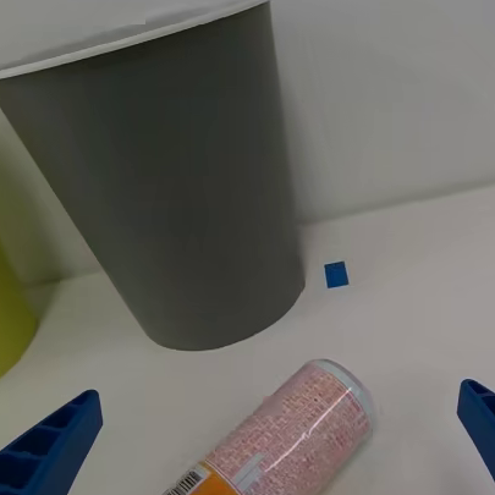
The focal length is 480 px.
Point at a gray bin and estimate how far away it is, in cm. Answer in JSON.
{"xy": [172, 186], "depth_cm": 30.1}
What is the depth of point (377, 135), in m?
0.479
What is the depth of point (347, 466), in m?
0.270
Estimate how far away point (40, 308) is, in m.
0.497
